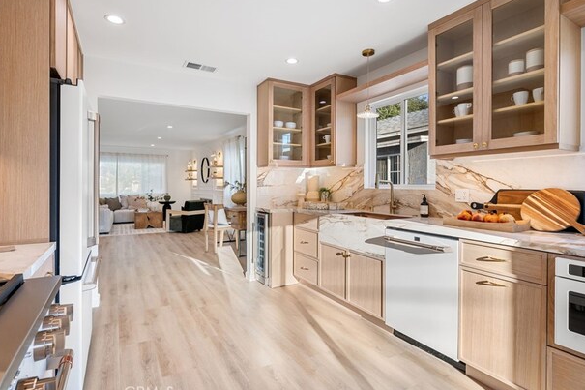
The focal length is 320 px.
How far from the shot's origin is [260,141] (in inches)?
162

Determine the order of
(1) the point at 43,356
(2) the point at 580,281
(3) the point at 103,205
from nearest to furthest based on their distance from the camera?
(1) the point at 43,356, (2) the point at 580,281, (3) the point at 103,205

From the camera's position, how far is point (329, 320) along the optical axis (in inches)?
114

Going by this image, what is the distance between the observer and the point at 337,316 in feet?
9.82

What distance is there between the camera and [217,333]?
265cm

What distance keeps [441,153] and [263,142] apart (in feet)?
7.29

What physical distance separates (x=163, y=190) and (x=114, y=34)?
913 cm

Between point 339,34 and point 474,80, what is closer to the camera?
point 474,80

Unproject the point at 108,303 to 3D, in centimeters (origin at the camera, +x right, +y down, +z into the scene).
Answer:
(-189, 112, 331)

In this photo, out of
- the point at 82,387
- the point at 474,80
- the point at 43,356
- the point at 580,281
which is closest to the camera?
the point at 43,356

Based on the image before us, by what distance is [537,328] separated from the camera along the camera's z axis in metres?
1.64

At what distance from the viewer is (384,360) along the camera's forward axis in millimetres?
2222

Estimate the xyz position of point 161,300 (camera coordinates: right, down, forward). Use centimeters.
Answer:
(-138, 112, 340)

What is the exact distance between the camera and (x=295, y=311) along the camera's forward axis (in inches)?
123

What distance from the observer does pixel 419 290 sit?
2.27m

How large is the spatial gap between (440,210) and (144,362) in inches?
103

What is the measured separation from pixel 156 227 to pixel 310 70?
23.2 ft

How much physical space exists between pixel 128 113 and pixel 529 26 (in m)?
5.96

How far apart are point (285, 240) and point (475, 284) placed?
2.33 metres

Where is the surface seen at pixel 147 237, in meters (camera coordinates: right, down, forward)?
(-3.32, 0.97, 7.33)

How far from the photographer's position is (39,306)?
85 centimetres

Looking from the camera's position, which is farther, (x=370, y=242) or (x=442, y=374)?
(x=370, y=242)
